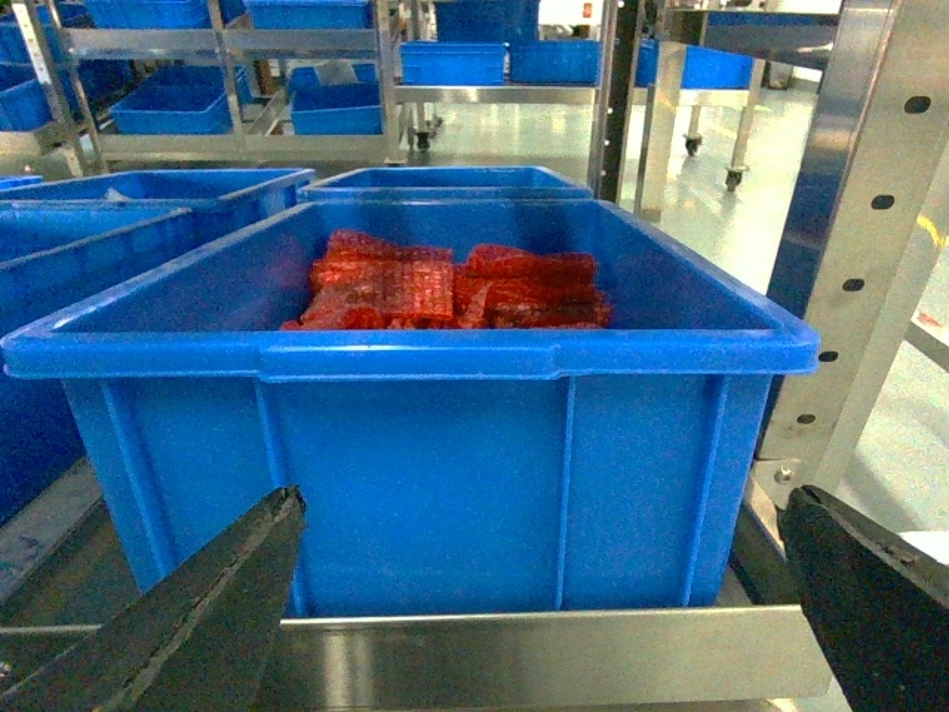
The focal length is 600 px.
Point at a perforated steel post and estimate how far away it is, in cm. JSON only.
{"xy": [875, 195], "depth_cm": 31.6}
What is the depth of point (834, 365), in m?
0.375
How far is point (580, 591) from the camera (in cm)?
29.9
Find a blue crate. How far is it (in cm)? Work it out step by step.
Location: (417, 475)
Opposite edges: (71, 402), (769, 382)
Size in pixels = sqrt((769 - 71)**2 + (402 - 382)**2) = 698 px
True size ~ 30.8 cm
Depth = focal length * true size / size in pixels = 600 * 30.8 / 698 = 26.5 cm
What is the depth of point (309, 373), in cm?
23.9
